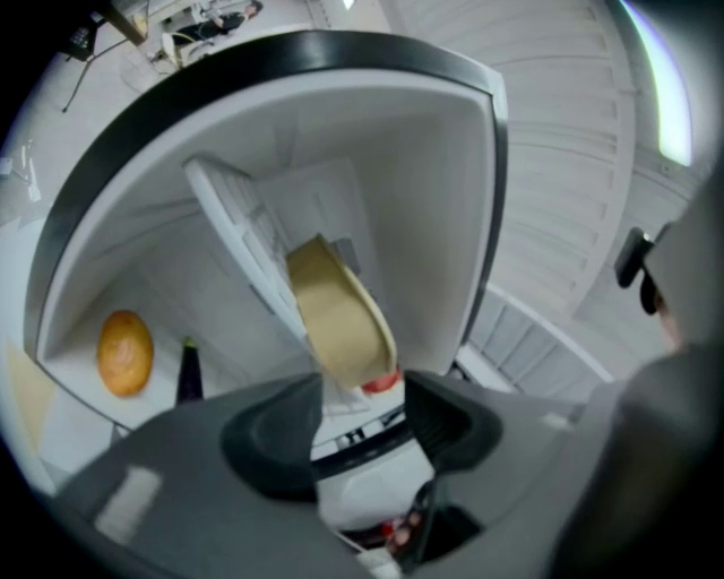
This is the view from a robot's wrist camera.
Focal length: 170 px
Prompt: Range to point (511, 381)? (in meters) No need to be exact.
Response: It's roughly 0.84 meters from the lens.

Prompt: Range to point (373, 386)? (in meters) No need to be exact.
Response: It's roughly 0.24 meters from the lens.

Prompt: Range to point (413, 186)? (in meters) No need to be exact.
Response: It's roughly 0.15 meters from the lens.

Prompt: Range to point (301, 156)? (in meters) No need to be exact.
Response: It's roughly 0.14 meters from the lens.

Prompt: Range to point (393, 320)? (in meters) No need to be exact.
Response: It's roughly 0.39 meters from the lens.

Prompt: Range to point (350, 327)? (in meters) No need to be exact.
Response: It's roughly 0.11 meters from the lens.

